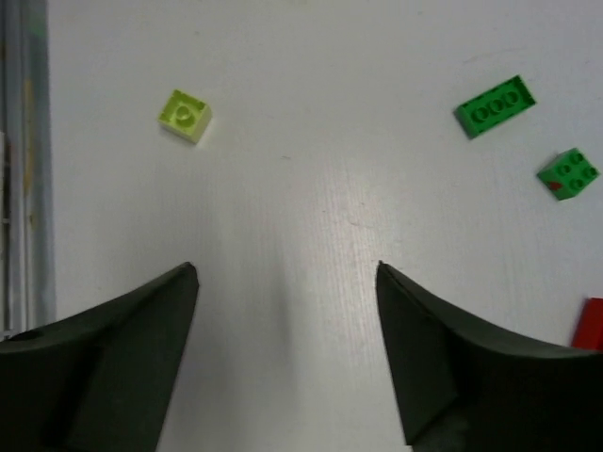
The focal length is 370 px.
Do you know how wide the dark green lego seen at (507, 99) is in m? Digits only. 0.030
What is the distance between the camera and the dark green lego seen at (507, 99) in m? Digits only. 0.327
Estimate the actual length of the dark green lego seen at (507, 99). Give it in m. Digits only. 0.068
